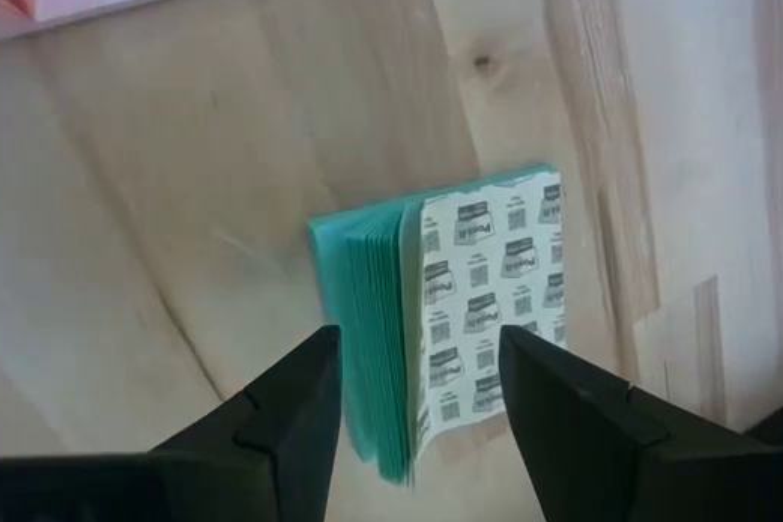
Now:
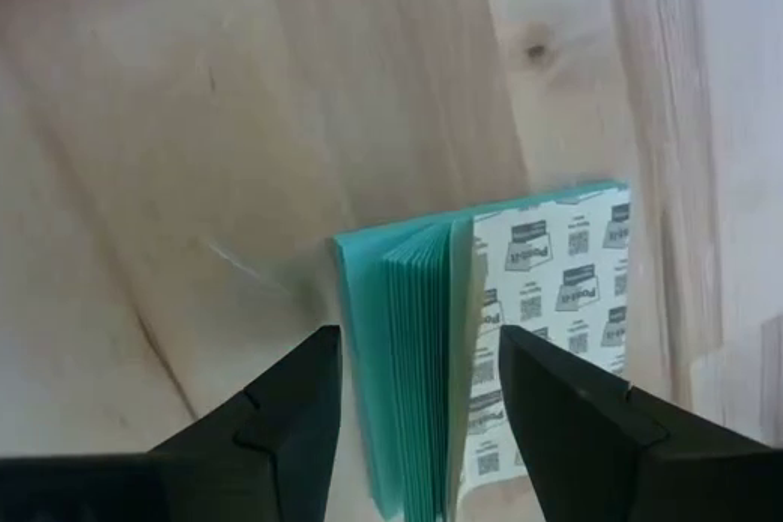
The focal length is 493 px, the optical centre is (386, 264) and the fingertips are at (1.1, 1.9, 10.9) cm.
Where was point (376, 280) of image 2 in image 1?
[341, 255]
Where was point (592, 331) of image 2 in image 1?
[534, 295]
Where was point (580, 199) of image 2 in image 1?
[516, 182]
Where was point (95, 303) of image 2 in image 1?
[124, 282]
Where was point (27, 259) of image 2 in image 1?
[70, 248]
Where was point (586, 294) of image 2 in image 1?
[527, 262]
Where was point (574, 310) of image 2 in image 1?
[517, 277]
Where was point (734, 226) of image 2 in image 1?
[663, 202]
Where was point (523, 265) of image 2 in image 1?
[470, 240]
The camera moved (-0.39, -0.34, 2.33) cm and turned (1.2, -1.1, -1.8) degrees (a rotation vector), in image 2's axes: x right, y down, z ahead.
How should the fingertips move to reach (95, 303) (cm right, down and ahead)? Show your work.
In image 1: (124, 282)
Lens distortion: small
With the camera's turn undone = (124, 282) rotated by (-1.2, 1.1, 1.8) degrees = (135, 284)
Parallax in x = 135 − 95 = 40 px
Pixels from centre = 135 − 386 = -251 px
Depth = (focal length × move right − pixels from centre × move ahead) ÷ parallax = (493 × (-0.39) − (-251) × 2.33) ÷ 40 = (-192.27 − (-584.83)) ÷ 40 = 392.56 ÷ 40 = 9.8 cm
Right of the camera = (x − centre x) × depth ÷ focal length = (95 − 386) × 9.8 ÷ 493 = -5.8 cm
Down from the camera = (y − centre y) × depth ÷ focal length = (303 − 264) × 9.8 ÷ 493 = 0.8 cm
Offset = (right, down, depth) − fingertips = (-5.8, 0.8, 9.8) − (1.1, 1.9, 10.9) = (-6.9, -1.1, -1.1) cm
Would the fingertips close on that exact spot? no
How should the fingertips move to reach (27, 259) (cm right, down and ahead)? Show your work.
In image 1: (70, 248)
Lens distortion: small
With the camera's turn undone = (70, 248) rotated by (-1.2, 1.1, 1.8) degrees = (84, 249)
Parallax in x = 84 − 27 = 57 px
Pixels from centre = 84 − 386 = -302 px
Depth = (focal length × move right − pixels from centre × move ahead) ÷ parallax = (493 × (-0.39) − (-302) × 2.33) ÷ 57 = (-192.27 − (-703.66)) ÷ 57 = 511.39 ÷ 57 = 9.0 cm
Right of the camera = (x − centre x) × depth ÷ focal length = (27 − 386) × 9.0 ÷ 493 = -6.6 cm
Down from the camera = (y − centre y) × depth ÷ focal length = (259 − 264) × 9.0 ÷ 493 = -0.1 cm
Offset = (right, down, depth) − fingertips = (-6.6, -0.1, 9.0) − (1.1, 1.9, 10.9) = (-7.7, -2.0, -1.9) cm
Would the fingertips close on that exact spot? no
